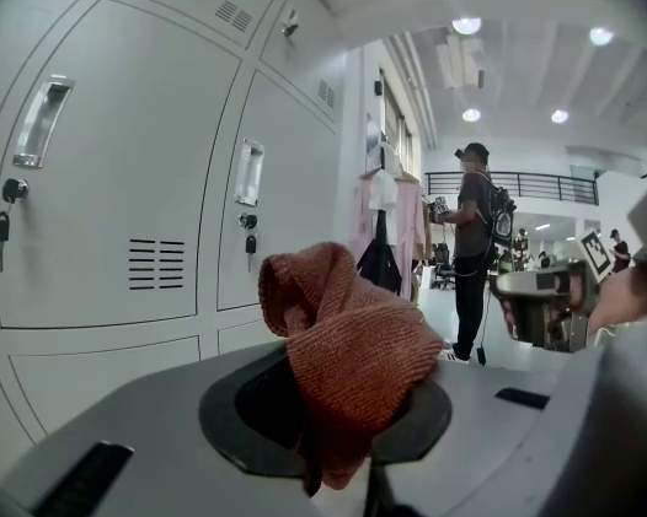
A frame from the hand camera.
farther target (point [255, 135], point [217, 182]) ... point [255, 135]
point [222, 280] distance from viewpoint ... 23.8 cm
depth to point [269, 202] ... 29.1 cm
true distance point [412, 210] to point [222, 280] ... 128.4 cm
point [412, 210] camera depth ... 120.5 cm
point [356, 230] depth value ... 136.0 cm
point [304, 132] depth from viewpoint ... 33.5 cm
